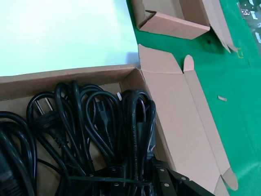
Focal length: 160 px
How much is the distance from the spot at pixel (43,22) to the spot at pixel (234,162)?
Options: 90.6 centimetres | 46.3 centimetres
46.3 centimetres
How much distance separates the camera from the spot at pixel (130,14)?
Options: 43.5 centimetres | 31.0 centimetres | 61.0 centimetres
31.0 centimetres
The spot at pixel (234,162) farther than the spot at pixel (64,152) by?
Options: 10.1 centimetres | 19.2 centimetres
19.2 centimetres
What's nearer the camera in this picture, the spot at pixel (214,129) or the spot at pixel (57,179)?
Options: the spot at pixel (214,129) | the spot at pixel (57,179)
the spot at pixel (57,179)
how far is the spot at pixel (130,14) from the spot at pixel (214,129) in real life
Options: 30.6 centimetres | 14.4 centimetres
30.6 centimetres
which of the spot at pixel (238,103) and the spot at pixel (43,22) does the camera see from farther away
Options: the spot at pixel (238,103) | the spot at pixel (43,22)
the spot at pixel (238,103)
